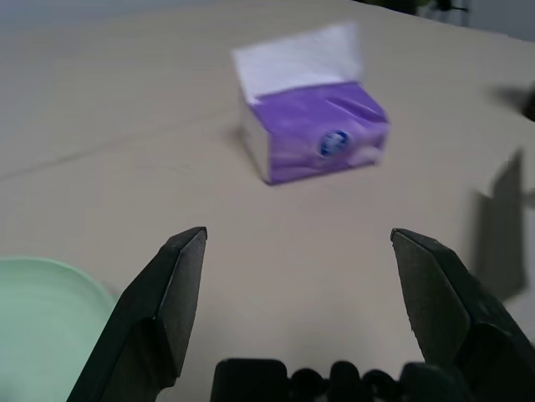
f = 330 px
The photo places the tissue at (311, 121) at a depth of 11 inches.
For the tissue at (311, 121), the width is 5 inches.
